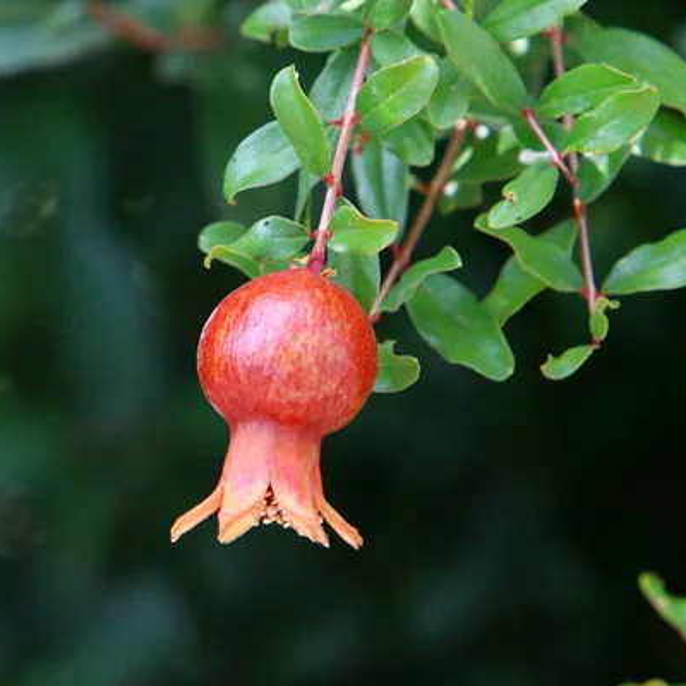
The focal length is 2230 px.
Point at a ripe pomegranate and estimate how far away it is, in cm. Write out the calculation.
Pixel: (283, 400)
Edges: (263, 520), (304, 270)
Span in the image = √((304 − 263)² + (520 − 270)²) = 253 px
Physical span ≈ 5.6 cm
Depth = focal length × physical span ÷ span in the image = 2230 × 5.6 ÷ 253 = 49.4 cm
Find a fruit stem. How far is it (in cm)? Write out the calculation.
Pixel: (338, 162)
Edges: (314, 271), (367, 30)
Span in the image = √((367 − 314)² + (271 − 30)²) = 247 px
Physical span ≈ 5.6 cm
Depth = focal length × physical span ÷ span in the image = 2230 × 5.6 ÷ 247 = 50.6 cm
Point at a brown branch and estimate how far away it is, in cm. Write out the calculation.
Pixel: (573, 167)
Edges: (549, 30), (594, 311)
Span in the image = √((594 − 549)² + (311 − 30)²) = 285 px
Physical span ≈ 7.1 cm
Depth = focal length × physical span ÷ span in the image = 2230 × 7.1 ÷ 285 = 55.6 cm
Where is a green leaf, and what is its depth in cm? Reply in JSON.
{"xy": [652, 71], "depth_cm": 58.5}
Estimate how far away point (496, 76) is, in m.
0.53
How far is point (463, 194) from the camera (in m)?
0.60
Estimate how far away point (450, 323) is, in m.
0.56
